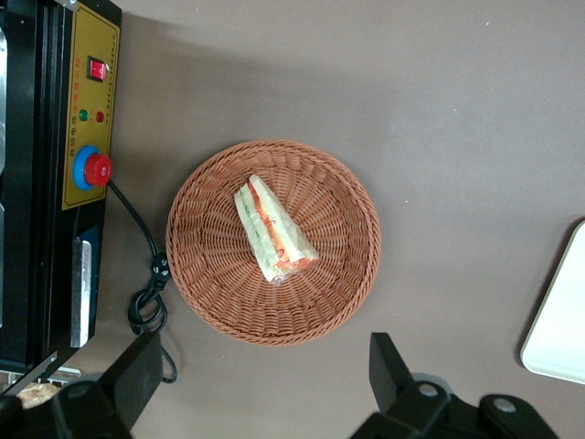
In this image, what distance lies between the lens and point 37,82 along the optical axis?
364mm

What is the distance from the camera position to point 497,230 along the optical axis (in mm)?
526

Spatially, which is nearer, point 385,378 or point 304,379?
point 385,378

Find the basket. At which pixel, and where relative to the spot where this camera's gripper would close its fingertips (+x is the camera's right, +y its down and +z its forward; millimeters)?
(206, 302), offset (-117, 61, 351)

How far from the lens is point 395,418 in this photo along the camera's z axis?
0.288 ft

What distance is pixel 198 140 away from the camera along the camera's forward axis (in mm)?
507

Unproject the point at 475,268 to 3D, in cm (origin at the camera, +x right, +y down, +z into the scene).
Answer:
(27.7, 6.8, 54.1)

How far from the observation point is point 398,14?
18.30 inches

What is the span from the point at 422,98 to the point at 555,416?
1.881ft

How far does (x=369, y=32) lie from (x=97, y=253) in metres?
0.491

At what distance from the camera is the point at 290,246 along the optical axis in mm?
417

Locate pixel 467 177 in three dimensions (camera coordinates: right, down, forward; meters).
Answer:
(0.249, -0.067, 0.510)

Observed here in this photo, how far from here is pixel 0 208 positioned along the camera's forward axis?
0.395 meters

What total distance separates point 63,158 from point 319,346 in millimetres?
446

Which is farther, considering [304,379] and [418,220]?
[304,379]

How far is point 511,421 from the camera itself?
0.089 m

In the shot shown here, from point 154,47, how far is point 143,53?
0.018 meters

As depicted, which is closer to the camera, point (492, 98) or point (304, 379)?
point (492, 98)
